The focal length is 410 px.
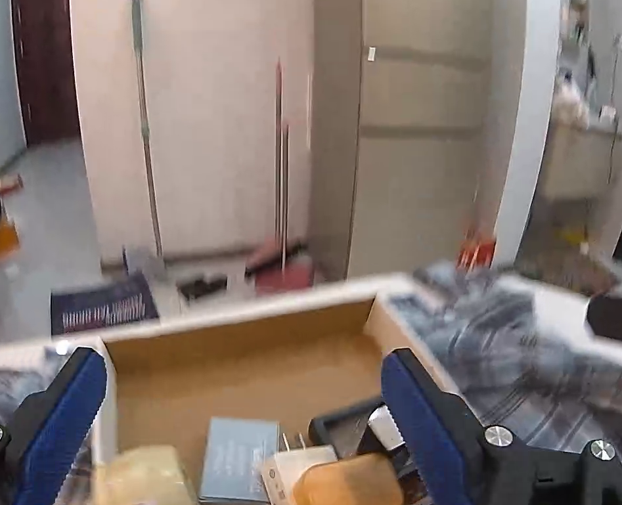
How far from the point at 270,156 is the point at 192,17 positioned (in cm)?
65.1

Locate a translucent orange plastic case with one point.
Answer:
[343, 496]

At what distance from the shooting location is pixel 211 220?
1.68 meters

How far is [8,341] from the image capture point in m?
1.19

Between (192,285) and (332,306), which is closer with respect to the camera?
(332,306)

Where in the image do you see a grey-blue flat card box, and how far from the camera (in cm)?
(238, 463), 22.5 cm

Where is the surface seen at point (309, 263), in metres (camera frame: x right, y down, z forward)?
(-0.005, 0.049, 1.768)

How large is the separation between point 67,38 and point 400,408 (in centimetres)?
428.4

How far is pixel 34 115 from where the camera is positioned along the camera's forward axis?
3245mm

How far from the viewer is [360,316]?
14.13 inches

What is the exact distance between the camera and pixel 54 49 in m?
3.00

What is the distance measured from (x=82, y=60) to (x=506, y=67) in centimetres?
167.7

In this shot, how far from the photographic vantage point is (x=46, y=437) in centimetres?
6.2

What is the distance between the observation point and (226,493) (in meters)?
0.20

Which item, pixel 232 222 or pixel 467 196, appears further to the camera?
pixel 232 222

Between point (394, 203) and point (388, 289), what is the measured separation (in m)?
0.97

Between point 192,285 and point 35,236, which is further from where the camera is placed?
point 35,236

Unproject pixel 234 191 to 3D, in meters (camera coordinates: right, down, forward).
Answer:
(-0.318, -0.256, 1.652)

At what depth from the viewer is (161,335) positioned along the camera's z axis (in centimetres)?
29.0

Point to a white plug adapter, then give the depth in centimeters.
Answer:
(291, 476), 20.5 centimeters

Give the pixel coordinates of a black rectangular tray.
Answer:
(343,430)
